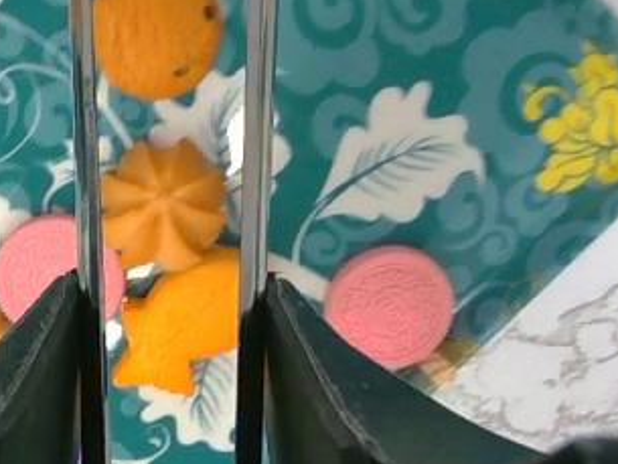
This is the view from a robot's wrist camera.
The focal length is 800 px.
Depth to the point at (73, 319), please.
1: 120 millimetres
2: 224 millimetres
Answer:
1
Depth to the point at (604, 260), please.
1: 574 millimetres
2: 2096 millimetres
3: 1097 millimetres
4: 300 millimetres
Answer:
4
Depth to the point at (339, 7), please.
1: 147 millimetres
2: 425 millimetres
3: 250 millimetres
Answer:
3
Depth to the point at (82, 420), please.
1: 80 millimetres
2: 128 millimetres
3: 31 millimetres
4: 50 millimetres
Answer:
2
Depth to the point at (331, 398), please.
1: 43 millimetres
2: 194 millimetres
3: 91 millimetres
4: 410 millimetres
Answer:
3
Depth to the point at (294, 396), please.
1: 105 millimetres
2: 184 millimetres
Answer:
1
